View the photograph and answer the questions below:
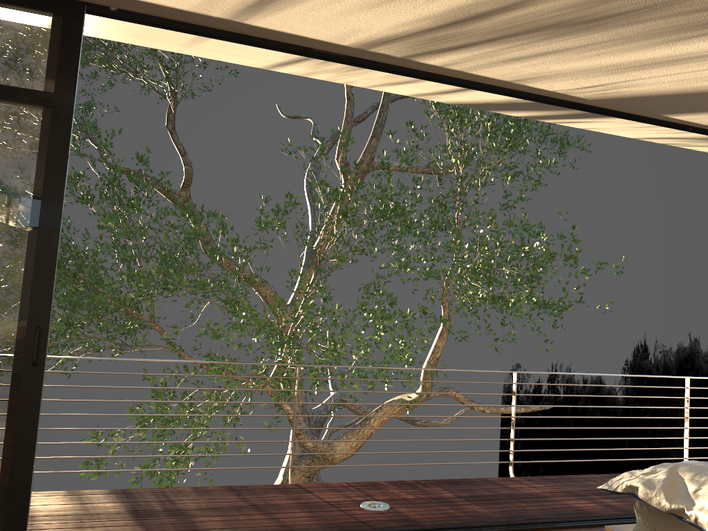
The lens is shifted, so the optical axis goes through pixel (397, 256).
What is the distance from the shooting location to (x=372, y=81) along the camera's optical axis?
12.5ft

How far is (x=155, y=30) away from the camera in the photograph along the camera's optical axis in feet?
10.5

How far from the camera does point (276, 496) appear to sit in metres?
3.69

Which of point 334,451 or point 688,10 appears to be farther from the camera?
point 334,451

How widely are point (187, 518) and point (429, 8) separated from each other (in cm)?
279

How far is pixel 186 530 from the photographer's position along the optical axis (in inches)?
120

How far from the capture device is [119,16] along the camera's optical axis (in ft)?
9.60

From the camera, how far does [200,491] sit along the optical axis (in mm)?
3702

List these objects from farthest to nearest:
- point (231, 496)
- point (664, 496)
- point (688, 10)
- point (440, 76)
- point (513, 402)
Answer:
1. point (513, 402)
2. point (231, 496)
3. point (440, 76)
4. point (664, 496)
5. point (688, 10)

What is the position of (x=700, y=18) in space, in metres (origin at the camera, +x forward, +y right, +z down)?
(2.16, 1.08, -0.84)

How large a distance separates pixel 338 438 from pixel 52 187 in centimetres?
906

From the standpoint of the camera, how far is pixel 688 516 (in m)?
2.37

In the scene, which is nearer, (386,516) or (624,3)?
(624,3)

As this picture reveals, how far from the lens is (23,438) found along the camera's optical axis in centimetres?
263

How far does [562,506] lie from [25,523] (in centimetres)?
294

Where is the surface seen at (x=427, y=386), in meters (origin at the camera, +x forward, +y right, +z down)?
(10.16, 0.51, 2.16)

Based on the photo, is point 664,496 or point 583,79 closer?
point 664,496

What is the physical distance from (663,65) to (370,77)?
1.67 m

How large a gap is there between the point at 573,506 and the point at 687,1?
305cm

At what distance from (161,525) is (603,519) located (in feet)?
8.19

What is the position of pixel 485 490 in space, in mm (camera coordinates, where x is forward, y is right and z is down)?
(4095, 594, 1570)

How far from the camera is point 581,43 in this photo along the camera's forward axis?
2.58 metres

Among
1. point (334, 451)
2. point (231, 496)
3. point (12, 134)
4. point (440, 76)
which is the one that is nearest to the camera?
point (12, 134)
